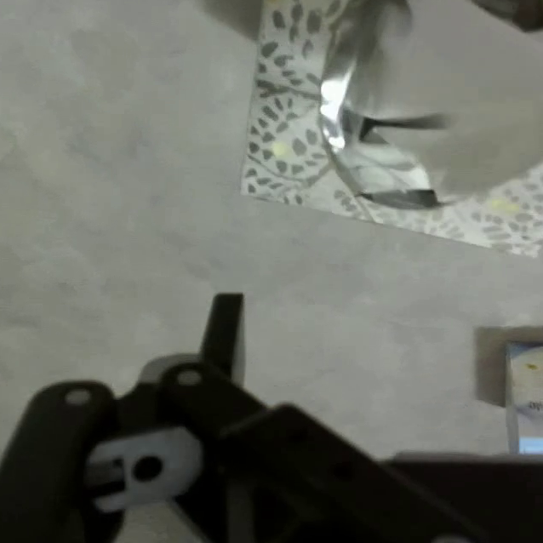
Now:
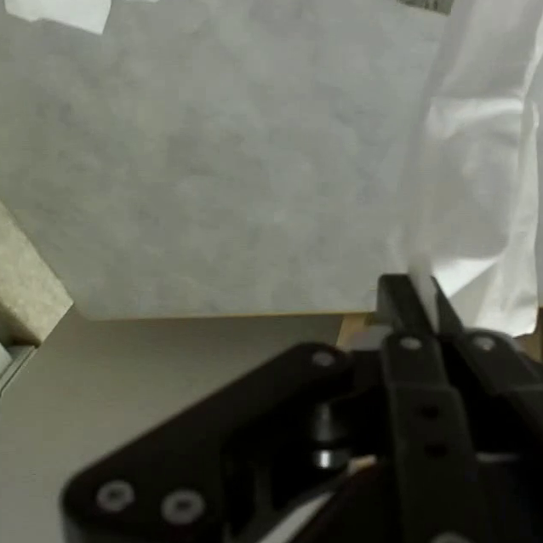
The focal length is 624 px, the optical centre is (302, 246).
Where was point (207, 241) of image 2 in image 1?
hidden
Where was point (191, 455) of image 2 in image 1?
on the gripper
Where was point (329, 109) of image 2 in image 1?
[179, 260]
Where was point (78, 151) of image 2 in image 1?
out of view
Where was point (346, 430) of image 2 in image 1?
on the gripper
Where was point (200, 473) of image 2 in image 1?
on the gripper
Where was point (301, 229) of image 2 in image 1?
hidden
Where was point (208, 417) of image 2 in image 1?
on the gripper
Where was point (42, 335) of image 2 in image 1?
out of view
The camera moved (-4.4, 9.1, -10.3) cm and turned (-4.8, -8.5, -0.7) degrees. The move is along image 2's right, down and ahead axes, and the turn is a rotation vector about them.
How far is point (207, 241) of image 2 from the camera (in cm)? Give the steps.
In image 1: hidden, so can't triangulate
Estimated depth ≈ 69.5 cm
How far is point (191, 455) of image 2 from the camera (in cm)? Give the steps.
In image 1: it moves with the camera, so can't triangulate
Estimated depth ≈ 9.3 cm
